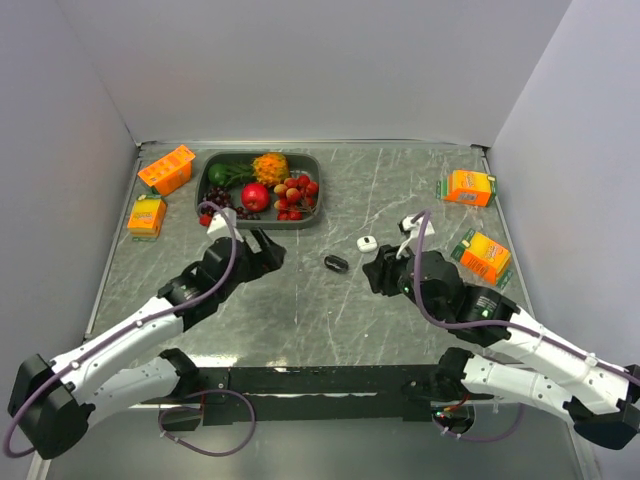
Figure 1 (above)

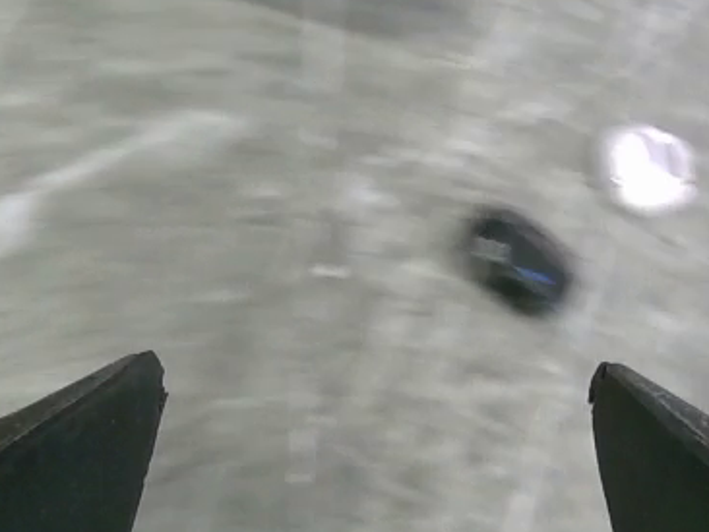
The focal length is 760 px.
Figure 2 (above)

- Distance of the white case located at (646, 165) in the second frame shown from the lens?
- roughly 403 mm
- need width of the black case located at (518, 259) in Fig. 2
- roughly 37 mm
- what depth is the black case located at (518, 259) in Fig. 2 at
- roughly 345 mm
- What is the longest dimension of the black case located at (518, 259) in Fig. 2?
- roughly 60 mm
